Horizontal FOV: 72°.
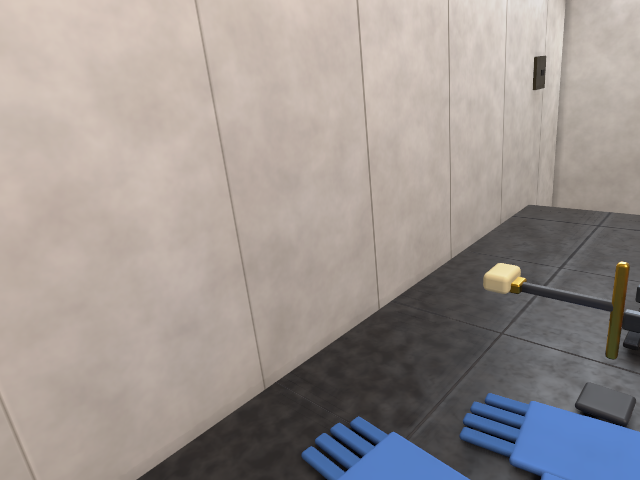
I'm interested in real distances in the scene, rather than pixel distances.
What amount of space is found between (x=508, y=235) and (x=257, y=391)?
1.399m

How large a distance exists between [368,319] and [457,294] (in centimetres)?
34.7

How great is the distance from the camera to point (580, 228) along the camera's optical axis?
2.028 m

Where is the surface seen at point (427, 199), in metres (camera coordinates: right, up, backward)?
(0.429, 0.161, -1.752)

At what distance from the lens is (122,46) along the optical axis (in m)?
0.837

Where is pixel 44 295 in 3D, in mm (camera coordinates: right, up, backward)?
(-505, -102, -805)

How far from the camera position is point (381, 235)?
5.112 feet

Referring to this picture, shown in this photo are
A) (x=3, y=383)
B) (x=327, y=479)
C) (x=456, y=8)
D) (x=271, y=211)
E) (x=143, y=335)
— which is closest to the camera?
(x=3, y=383)

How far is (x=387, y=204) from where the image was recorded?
1.556 m

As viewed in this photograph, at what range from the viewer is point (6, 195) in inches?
29.13

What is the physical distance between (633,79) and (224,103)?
8.216 feet

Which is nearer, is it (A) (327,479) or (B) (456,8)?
(A) (327,479)

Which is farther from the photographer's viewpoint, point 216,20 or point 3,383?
point 216,20

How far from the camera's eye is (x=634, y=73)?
2440 mm

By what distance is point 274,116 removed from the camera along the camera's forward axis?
112.9 cm

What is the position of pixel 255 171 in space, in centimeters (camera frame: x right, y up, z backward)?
(-16.3, 17.3, -111.1)

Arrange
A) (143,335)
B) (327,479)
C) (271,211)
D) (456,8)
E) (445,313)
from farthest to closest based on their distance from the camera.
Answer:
(456,8), (445,313), (271,211), (143,335), (327,479)

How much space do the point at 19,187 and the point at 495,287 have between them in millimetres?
980

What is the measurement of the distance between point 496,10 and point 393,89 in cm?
86.4

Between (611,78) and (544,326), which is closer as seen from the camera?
(544,326)

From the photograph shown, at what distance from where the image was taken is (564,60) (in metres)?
2.647

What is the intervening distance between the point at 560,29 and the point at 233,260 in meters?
2.526

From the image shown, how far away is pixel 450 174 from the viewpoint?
186.0cm
